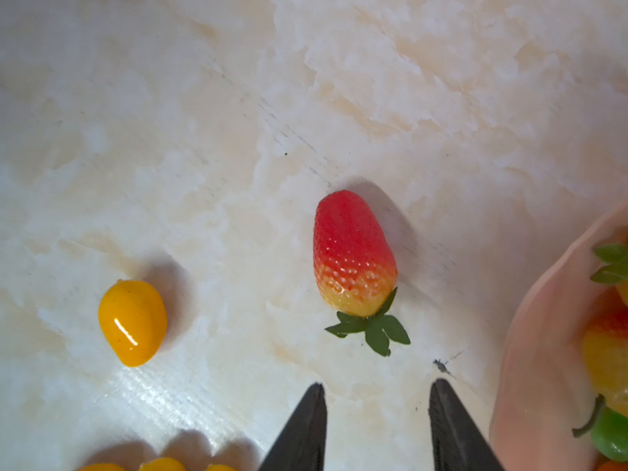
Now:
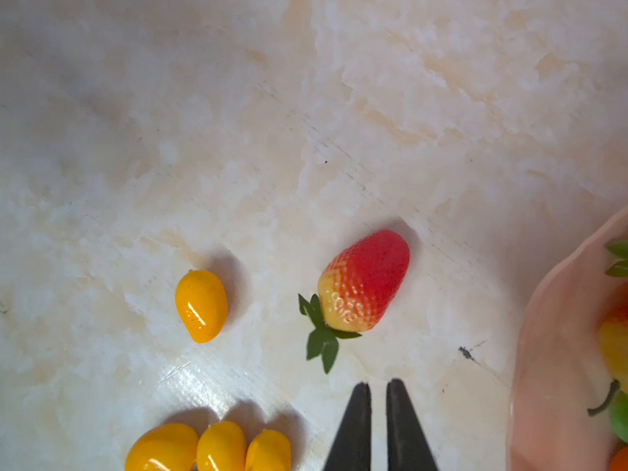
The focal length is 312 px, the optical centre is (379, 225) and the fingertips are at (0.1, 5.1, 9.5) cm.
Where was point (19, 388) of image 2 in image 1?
out of view
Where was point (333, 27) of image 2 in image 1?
[295, 2]
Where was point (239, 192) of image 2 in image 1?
[182, 187]
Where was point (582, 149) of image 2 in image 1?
[561, 145]
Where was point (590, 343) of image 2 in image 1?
[572, 354]
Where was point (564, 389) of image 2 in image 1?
[546, 405]
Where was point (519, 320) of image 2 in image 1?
[498, 330]
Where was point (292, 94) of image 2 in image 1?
[247, 75]
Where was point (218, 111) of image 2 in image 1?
[158, 92]
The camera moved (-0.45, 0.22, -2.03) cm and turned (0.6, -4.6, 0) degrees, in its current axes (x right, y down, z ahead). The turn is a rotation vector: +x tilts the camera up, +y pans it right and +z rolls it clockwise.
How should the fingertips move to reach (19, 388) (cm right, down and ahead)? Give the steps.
In image 1: out of view, so can't triangulate
Estimated depth ≈ 19.3 cm
Right of the camera ≈ -22.4 cm
Down from the camera ≈ 9.5 cm
Offset = (right, down, depth) − fingertips = (-22.4, 9.5, 19.3) − (0.1, 5.1, 9.5) = (-22.5, 4.4, 9.8) cm
Would the fingertips close on that exact spot? no
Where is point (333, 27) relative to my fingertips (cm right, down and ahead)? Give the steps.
In image 1: (295, 2)
Lens distortion: small
Corrected for the turn = (295, 2) rotated by (-0.6, 4.6, 0) degrees = (322, 11)
Shift in y = 11 − 27 = -16 px
Pixels from centre = 11 − 225 = -214 px
Depth = (focal length × move down − pixels from centre × move ahead) ÷ shift = (312 × 0.22 − (-214) × (-2.03)) ÷ (-16) = (68.64 − 434.42) ÷ (-16) = -365.78 ÷ (-16) = 22.9 cm
Right of the camera ≈ -3.3 cm
Down from the camera ≈ -13.6 cm
Offset = (right, down, depth) − fingertips = (-3.3, -13.6, 22.9) − (0.1, 5.1, 9.5) = (-3.4, -18.7, 13.4) cm
Would the fingertips close on that exact spot? no
